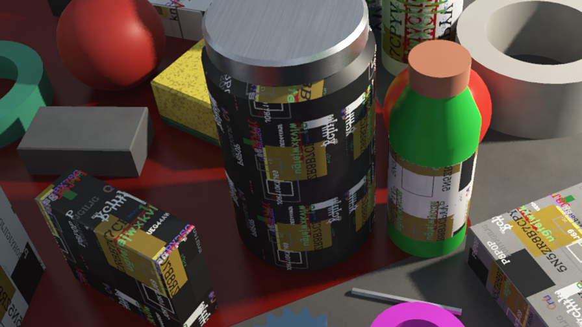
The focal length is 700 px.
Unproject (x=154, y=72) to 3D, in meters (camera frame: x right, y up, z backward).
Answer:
(-0.109, 0.073, -0.563)

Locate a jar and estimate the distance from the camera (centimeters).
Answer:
[295, 124], 32.5 centimeters

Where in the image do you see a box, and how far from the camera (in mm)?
[129,250], 342 mm

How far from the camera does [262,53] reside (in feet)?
1.01

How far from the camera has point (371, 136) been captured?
1.202 ft

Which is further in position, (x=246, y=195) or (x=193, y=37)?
(x=193, y=37)

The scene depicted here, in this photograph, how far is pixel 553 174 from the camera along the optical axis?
45.1cm

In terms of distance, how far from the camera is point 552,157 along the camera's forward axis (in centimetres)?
46.1

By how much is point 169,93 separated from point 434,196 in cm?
20.7

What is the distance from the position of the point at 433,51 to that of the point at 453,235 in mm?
116

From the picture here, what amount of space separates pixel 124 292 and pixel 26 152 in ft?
0.48

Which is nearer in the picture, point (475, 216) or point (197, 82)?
point (475, 216)

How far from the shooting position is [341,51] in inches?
12.24

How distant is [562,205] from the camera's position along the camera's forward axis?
1.295ft

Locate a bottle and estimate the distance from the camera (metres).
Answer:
(432,151), 0.351 metres

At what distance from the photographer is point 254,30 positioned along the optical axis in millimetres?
322

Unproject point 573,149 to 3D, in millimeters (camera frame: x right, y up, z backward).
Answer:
(188, 9, -465)

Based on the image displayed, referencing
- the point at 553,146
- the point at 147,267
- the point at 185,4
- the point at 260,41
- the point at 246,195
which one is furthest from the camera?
the point at 185,4

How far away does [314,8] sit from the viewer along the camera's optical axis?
331 millimetres

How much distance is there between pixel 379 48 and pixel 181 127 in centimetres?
17.3
